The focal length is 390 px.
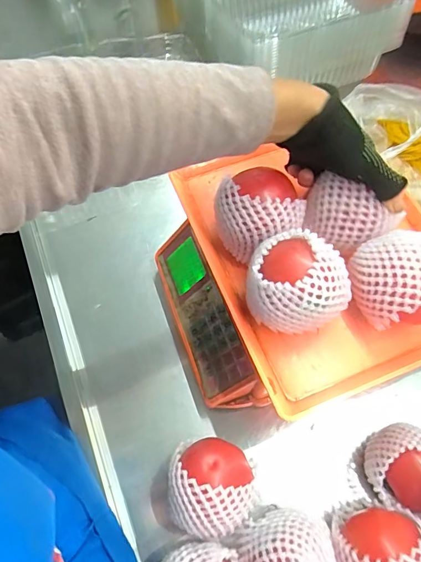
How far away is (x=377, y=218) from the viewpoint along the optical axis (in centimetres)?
35.3

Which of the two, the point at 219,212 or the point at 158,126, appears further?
the point at 219,212

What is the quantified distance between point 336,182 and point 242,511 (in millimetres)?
317

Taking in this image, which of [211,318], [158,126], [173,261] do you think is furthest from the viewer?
[173,261]

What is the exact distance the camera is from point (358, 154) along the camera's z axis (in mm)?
325

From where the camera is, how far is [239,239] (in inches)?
14.85

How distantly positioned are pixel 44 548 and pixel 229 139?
278 millimetres

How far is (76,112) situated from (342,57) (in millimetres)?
516

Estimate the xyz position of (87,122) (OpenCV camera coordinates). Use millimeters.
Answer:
(-73, -94, 233)

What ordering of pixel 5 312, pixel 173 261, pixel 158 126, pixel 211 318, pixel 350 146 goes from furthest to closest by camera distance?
pixel 5 312 → pixel 173 261 → pixel 211 318 → pixel 350 146 → pixel 158 126

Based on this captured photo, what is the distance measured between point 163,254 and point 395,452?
330mm

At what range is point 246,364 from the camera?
15.60 inches

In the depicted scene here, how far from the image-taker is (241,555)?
35.9 centimetres

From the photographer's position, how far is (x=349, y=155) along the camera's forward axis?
1.071 feet

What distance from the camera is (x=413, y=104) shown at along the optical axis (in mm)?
512

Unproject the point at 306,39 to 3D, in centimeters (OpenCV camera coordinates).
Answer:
(13.2, -33.4, 54.3)

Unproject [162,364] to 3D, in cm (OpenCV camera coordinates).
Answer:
(-9.5, 16.5, 77.5)

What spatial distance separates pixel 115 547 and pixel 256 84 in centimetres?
38.6

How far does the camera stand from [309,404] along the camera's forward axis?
338mm

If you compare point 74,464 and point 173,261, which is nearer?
point 74,464

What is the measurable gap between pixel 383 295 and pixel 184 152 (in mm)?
200

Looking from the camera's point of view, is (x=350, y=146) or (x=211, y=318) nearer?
(x=350, y=146)

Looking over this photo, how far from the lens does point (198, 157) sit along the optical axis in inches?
11.59
